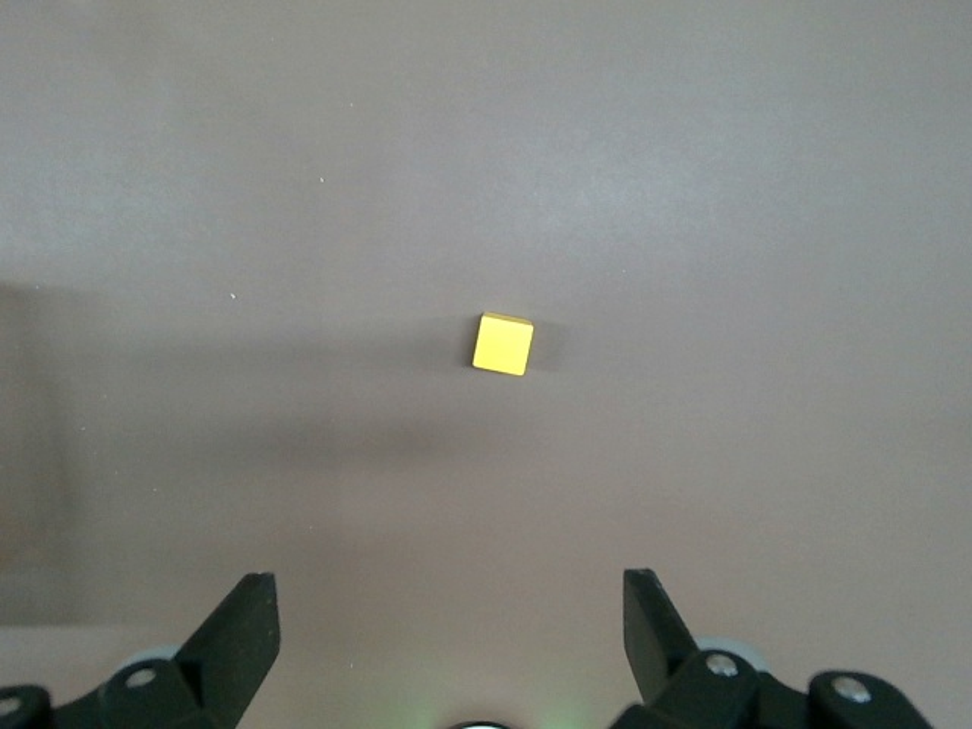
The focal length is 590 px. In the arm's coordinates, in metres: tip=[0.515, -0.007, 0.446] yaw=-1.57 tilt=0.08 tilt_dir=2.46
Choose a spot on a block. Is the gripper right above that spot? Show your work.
Block: pixel (504, 337)
Spot straight below the gripper: (494, 355)
Offset right in the picture ≈ 0.010 m
Offset up in the picture ≈ 0.017 m
Picture right, in the arm's axes = (cos(yaw), sin(yaw)) = (cos(-1.57), sin(-1.57)) = (0.001, -1.000)
Picture up, in the arm's axes = (-sin(yaw), cos(yaw)) = (1.000, 0.001)
Move = offset right × picture right + offset up × picture up = 0.010 × (0.001, -1.000) + 0.017 × (1.000, 0.001) = (0.017, -0.010) m
Goal = tip + move = (0.515, -0.007) + (0.017, -0.010) = (0.532, -0.017) m
Length of the move = √(0.017² + (-0.010)²) = 0.01972 m
Lined up (within 0.02 m)? 0.01972 < 0.02, so yes
